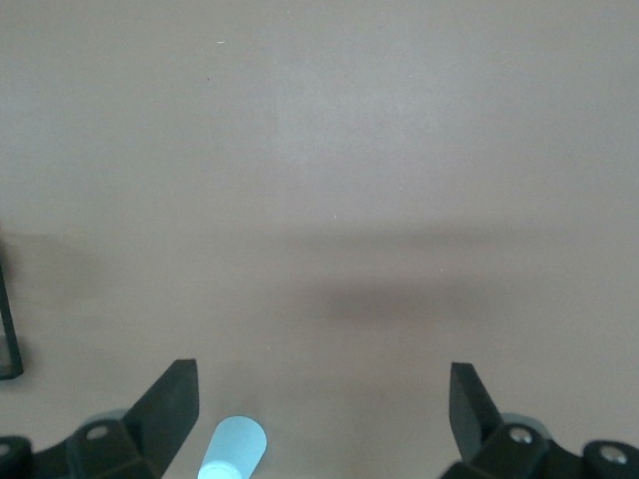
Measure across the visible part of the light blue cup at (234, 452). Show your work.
Physical span ≈ 6.6 cm
Opposite edges: (210, 443), (258, 461)
Span in the image = sqrt((258 - 210)^2 + (461 - 443)^2) = 51 px
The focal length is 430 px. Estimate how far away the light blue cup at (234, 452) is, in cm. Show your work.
Depth = focal length * physical span / span in the image = 430 * 6.6 / 51 = 55.6 cm
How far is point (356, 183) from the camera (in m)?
0.55
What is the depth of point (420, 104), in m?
0.53
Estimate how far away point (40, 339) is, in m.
0.59
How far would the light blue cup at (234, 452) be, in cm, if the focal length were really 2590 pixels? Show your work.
Depth = focal length * physical span / span in the image = 2590 * 6.6 / 51 = 335.2 cm
